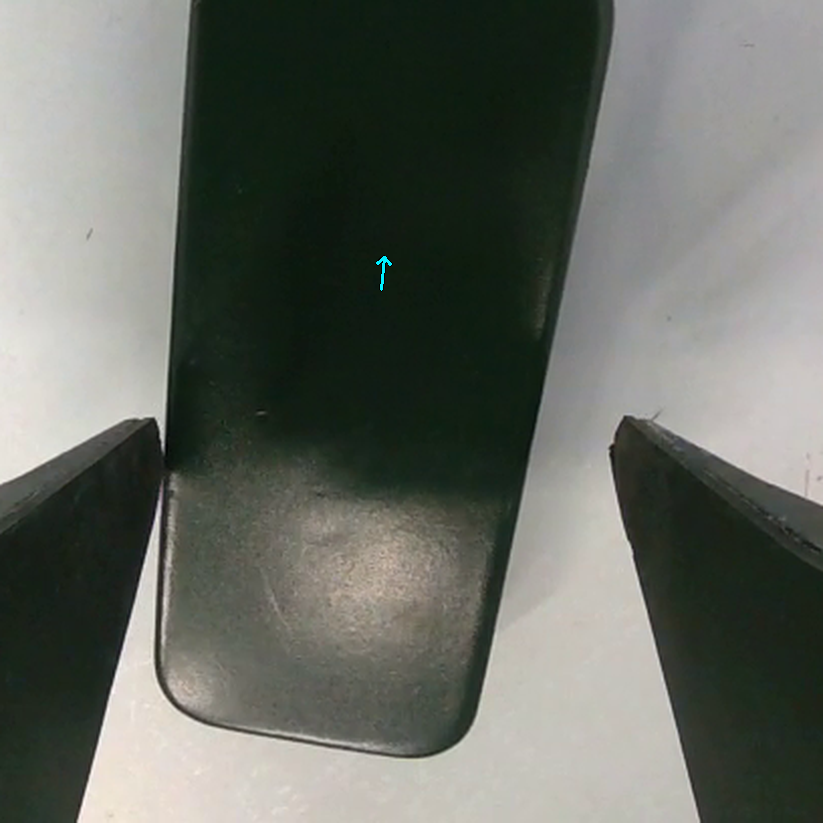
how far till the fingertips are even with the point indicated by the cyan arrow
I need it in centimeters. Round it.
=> 2 cm
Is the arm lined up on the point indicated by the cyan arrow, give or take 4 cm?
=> Yes
